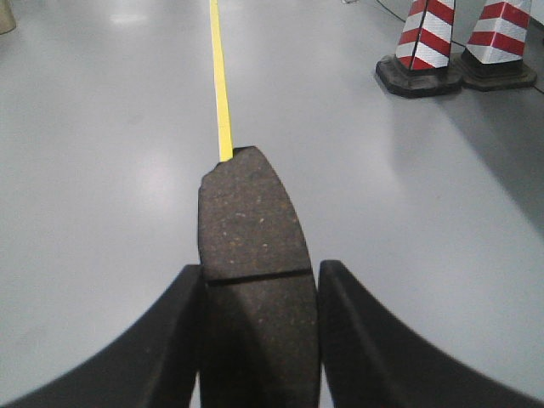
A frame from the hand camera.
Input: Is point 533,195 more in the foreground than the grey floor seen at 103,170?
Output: yep
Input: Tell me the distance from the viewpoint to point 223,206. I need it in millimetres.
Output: 148 millimetres
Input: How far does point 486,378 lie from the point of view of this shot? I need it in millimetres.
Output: 79 millimetres
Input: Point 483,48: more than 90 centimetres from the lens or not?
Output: yep
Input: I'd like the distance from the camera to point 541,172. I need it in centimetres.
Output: 156.2 centimetres
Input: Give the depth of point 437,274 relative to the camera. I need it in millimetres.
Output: 1266 millimetres
